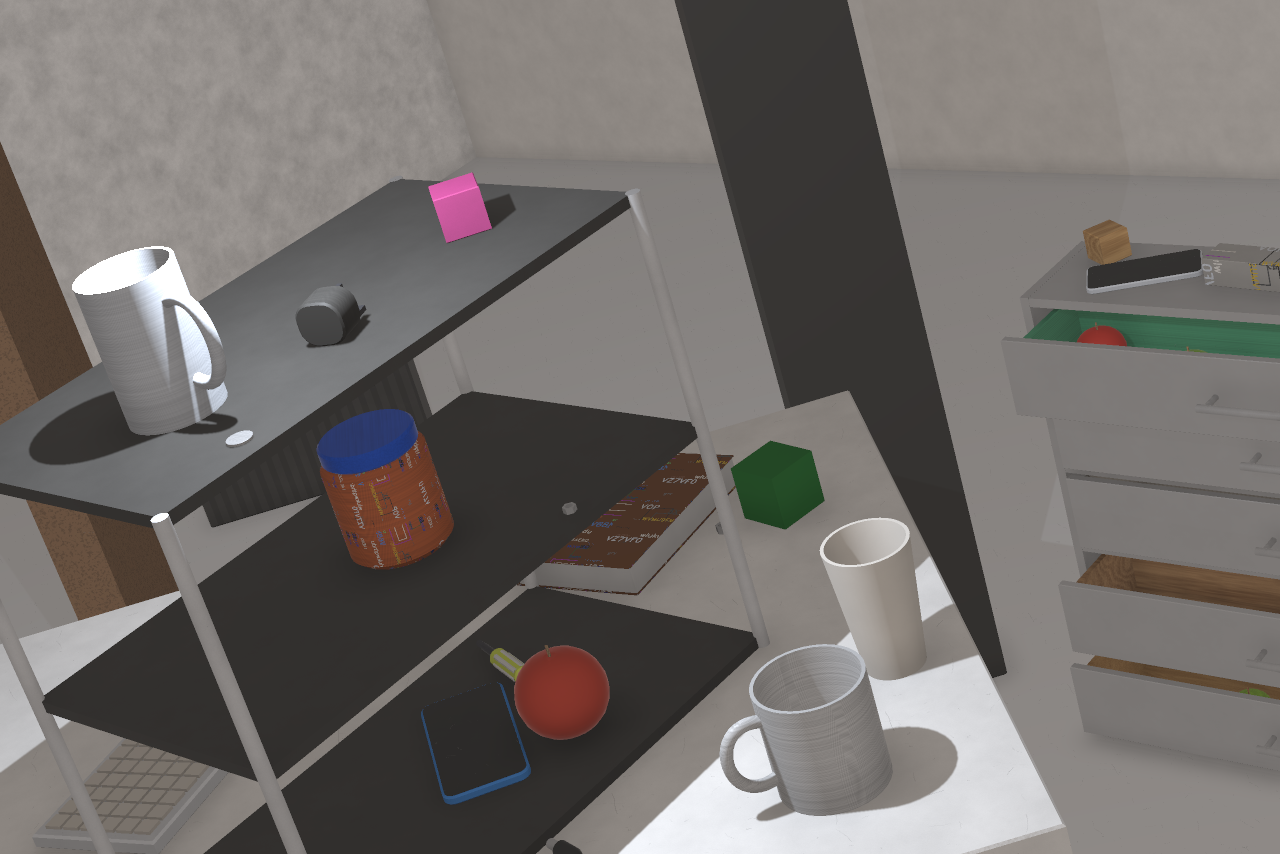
(1) What's nearer the camera in this picture, the phone seen at (474, 743) or the charger seen at (328, 315)?
Solution: charger
(2) Could you estimate how far the plug seen at (562, 847) is from the camera? Measure in meters. A rough figure will do.
Solution: 1.8
(3) Is the gap between the camera and the jar seen at (384, 489) smaller than 3 m?
Solution: Yes
(4) Camera-to-surface at (448, 659) range? Measure in meters. A rough figure will do.
Solution: 2.1
(5) the surface at (760, 13) or the surface at (591, 689) nearer to camera
Solution: surface at (591, 689)
(6) Is the distance from the camera to the surface at (274, 560) smaller than the distance from the camera to the surface at (375, 181)?
Solution: Yes
(7) How far away from the viewer does the surface at (178, 758) sit? Measure in meters. A rough figure will do.
Solution: 2.0
